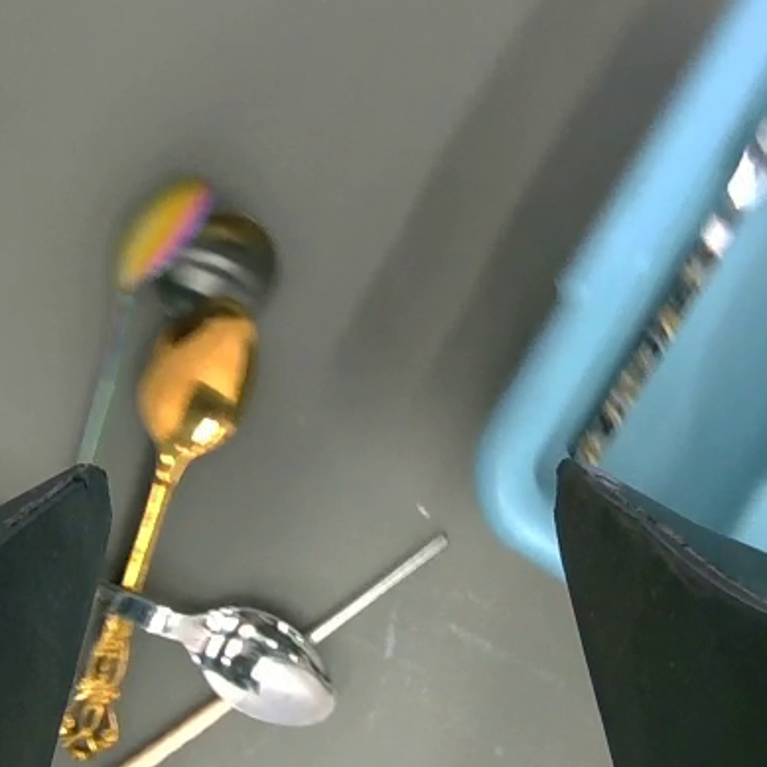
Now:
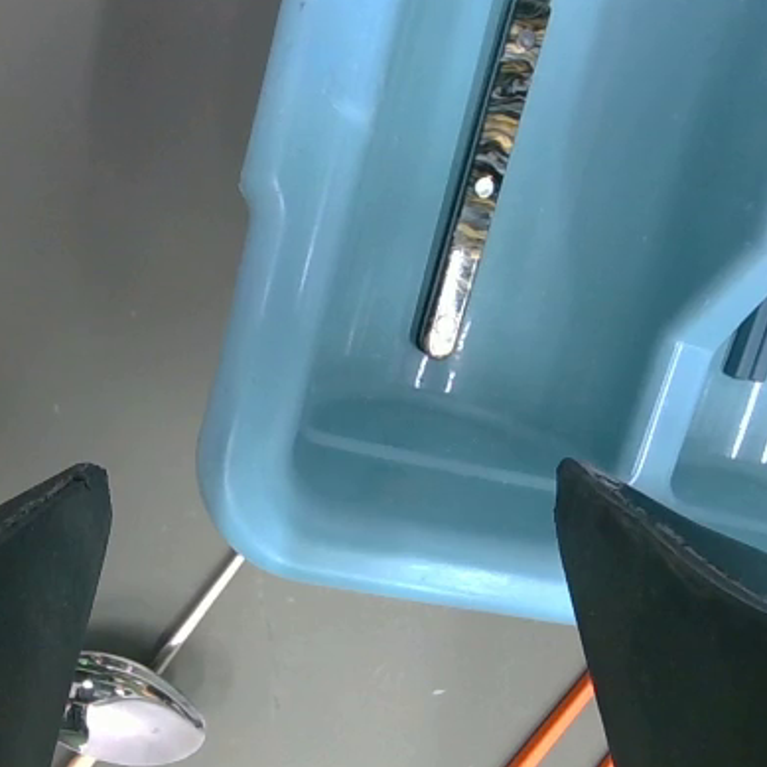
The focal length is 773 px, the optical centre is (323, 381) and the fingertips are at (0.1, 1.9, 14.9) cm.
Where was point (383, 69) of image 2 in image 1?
[666, 245]
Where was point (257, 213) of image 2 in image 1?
[567, 307]
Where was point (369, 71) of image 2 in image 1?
[659, 246]
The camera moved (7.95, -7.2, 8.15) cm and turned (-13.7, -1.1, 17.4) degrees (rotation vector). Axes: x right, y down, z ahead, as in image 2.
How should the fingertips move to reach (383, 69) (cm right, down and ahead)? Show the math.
Match in image 1: (666, 245)
Lens distortion: small
With the camera's turn undone = (666, 245) rotated by (13.7, 1.1, -17.4) degrees = (625, -70)
Shift in x = 625 − 383 = 242 px
Pixels from centre = 625 − 323 = 302 px
Depth = (focal length × move right − pixels from centre × move ahead) / shift = (773 × 7.95 − 302 × 8.15) / 242 = (6145.35 − 2461.3) / 242 = 3684.05 / 242 = 15.2 cm
Right of the camera = (x − centre x) × depth / focal length = (383 − 323) × 15.2 / 773 = 1.2 cm
Down from the camera = (y − centre y) × depth / focal length = (69 − 381) × 15.2 / 773 = -6.1 cm
From the fingertips = (right, down, depth) − fingertips = (1.2, -6.1, 15.2) − (0.1, 1.9, 14.9) = (1.1, -8.0, 0.3) cm
Is that point where the fingertips would close? no
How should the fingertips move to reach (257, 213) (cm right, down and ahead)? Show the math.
Match in image 1: (567, 307)
Lens distortion: small
With the camera's turn undone = (567, 307) rotated by (13.7, 1.1, -17.4) degrees = (535, 35)
Shift in x = 535 − 257 = 278 px
Pixels from centre = 535 − 323 = 212 px
Depth = (focal length × move right − pixels from centre × move ahead) / shift = (773 × 7.95 − 212 × 8.15) / 278 = (6145.35 − 1727.8) / 278 = 4417.55 / 278 = 15.9 cm
Right of the camera = (x − centre x) × depth / focal length = (257 − 323) × 15.9 / 773 = -1.4 cm
Down from the camera = (y − centre y) × depth / focal length = (213 − 381) × 15.9 / 773 = -3.5 cm
From the fingertips = (right, down, depth) − fingertips = (-1.4, -3.5, 15.9) − (0.1, 1.9, 14.9) = (-1.5, -5.4, 1.0) cm
Is that point where the fingertips would close? no
